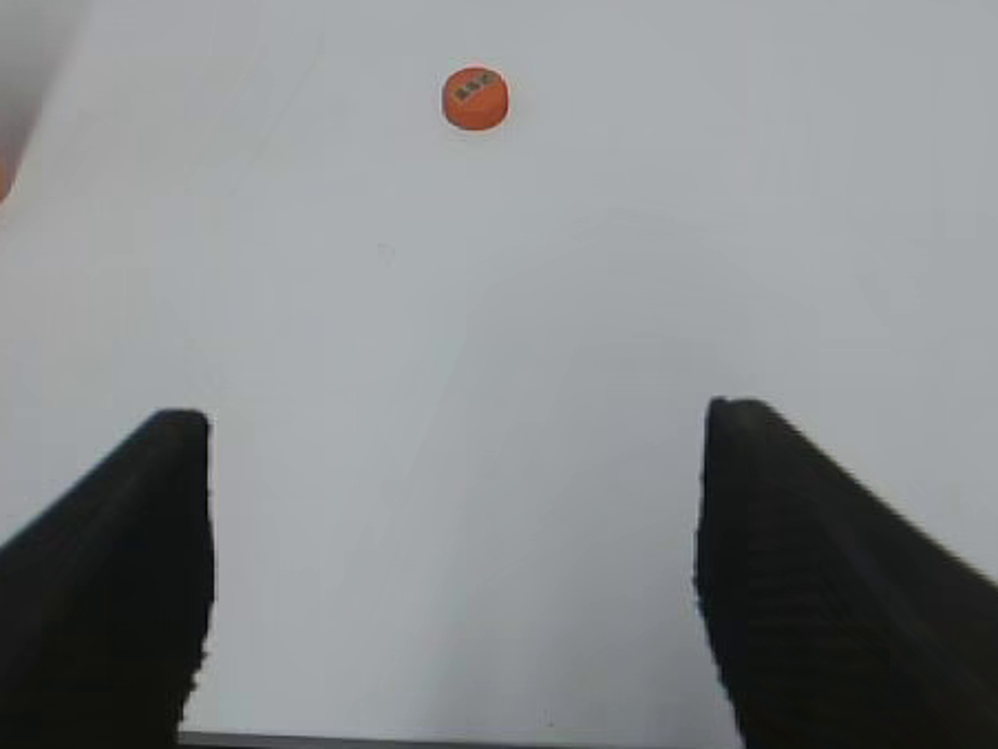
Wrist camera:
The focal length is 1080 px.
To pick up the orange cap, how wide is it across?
2.6 centimeters
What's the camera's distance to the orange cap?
46.0 centimeters
